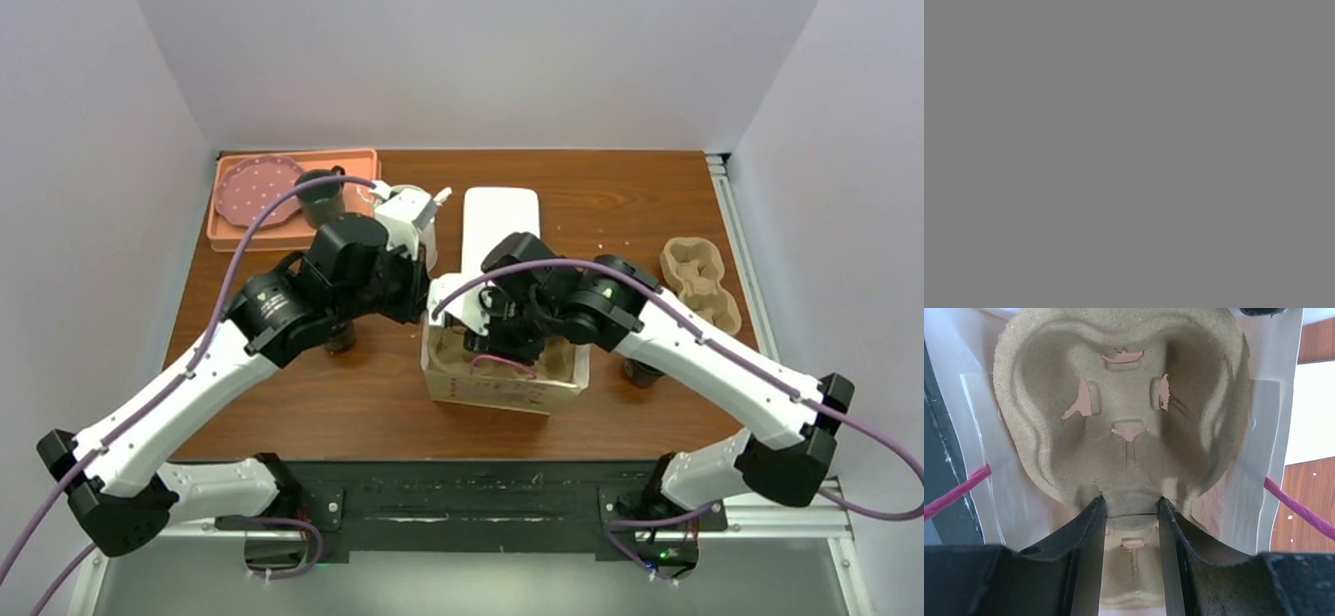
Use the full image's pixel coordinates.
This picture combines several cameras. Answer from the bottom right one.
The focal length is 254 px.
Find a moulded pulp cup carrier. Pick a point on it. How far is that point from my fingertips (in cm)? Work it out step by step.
Where the fingertips would meet: at (1132, 496), depth ≈ 14.9 cm
Moulded pulp cup carrier: at (1124, 404), depth ≈ 14.7 cm
Forward = object depth - fingertip depth = 14.7 - 14.9 = -0.2 cm
Right of the fingertips ≈ -0.5 cm
Down from the fingertips ≈ -5.4 cm
Total distance = sqrt(forward^2 + right^2 + down^2) = sqrt((-0.2)^2 + (-0.5)^2 + (-5.4)^2) = 5.4 cm
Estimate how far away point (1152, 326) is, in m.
0.098
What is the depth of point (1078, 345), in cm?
11.7
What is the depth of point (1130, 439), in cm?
15.4
